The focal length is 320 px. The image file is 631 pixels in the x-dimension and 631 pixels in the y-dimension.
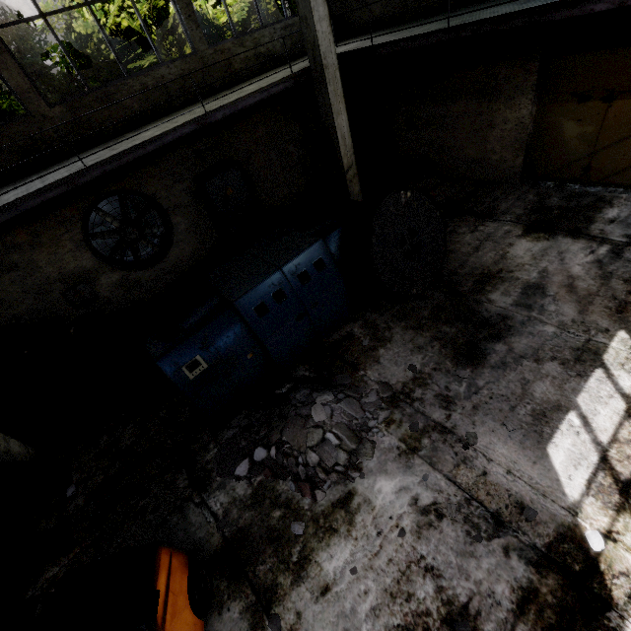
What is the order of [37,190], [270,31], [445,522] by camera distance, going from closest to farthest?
[445,522]
[37,190]
[270,31]

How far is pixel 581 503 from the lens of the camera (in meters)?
3.73

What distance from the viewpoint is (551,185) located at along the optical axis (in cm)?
843

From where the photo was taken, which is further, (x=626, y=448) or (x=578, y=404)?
(x=578, y=404)

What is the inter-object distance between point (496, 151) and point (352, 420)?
28.1 feet

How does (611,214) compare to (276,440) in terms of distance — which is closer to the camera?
(276,440)

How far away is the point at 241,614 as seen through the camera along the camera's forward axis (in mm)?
3842

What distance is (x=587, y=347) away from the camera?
5039mm

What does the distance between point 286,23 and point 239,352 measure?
32.2 ft

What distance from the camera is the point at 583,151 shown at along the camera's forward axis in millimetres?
7715

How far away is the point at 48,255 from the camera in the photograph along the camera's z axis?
7691mm

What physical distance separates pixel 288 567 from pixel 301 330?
361 cm

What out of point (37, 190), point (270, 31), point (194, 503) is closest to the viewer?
point (194, 503)

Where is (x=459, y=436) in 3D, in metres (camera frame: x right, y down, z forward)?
(2.11, 1.76, 4.61)

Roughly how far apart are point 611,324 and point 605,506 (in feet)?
9.80

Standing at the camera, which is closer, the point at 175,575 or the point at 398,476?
the point at 175,575

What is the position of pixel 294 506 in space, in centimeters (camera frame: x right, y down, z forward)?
(-31, 275, 454)

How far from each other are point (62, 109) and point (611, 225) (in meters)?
12.2

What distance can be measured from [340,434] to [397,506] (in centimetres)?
121

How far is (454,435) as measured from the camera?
4641mm

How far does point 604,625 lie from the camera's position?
10.00 ft

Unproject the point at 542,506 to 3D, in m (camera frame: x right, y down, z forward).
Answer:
(2.74, 2.30, 3.80)

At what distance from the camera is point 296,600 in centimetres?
379
